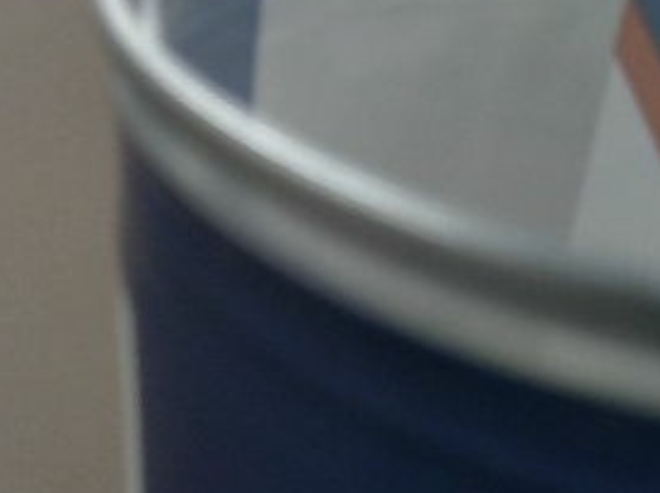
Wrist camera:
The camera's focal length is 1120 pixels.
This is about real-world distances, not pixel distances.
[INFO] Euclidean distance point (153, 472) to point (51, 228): 31 cm
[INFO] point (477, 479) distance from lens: 11 cm
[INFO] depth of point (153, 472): 14 cm
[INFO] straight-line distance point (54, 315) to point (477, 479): 29 cm
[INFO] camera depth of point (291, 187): 12 cm
